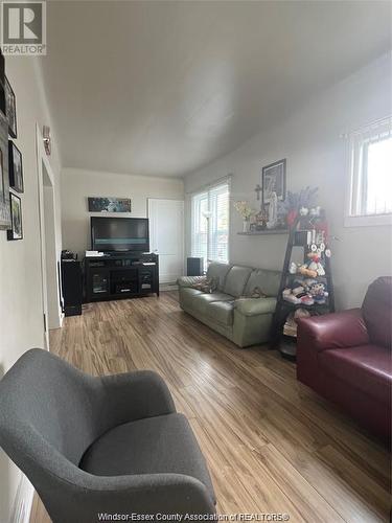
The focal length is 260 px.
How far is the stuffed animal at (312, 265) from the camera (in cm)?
252.3
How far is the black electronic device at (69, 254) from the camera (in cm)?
450.0
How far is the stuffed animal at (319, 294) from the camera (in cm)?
250.2
